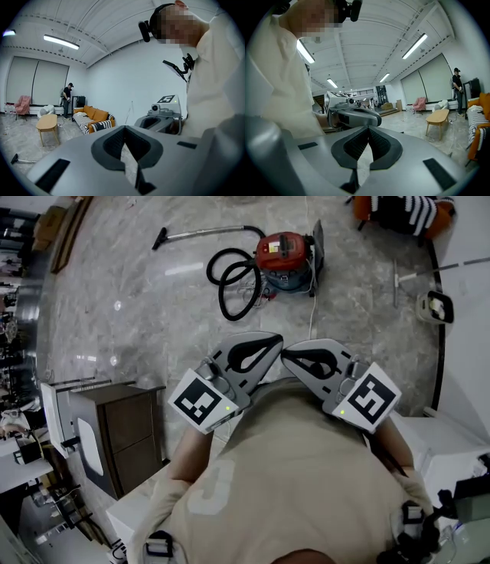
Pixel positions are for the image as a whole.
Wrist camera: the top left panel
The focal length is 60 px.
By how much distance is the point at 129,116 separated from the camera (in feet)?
4.489

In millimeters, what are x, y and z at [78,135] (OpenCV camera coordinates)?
(-1216, 1057, 1271)

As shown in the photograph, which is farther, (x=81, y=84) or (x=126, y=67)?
(x=81, y=84)

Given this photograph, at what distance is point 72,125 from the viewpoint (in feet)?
5.417

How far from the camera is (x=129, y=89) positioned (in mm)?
1413

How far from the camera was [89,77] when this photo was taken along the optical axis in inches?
111.07

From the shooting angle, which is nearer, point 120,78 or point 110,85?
point 120,78

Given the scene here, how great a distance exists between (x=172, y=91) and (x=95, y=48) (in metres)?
2.760

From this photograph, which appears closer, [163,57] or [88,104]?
[163,57]

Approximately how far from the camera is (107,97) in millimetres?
1853

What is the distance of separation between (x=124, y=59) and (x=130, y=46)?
0.474m

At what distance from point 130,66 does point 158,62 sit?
671mm

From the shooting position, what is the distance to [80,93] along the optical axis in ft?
9.417

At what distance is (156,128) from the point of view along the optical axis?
4.06 inches

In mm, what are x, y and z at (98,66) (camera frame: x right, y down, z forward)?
(-1080, -1420, 2372)

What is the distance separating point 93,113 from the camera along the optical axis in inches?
68.31

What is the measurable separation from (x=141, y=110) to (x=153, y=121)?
3.721 feet
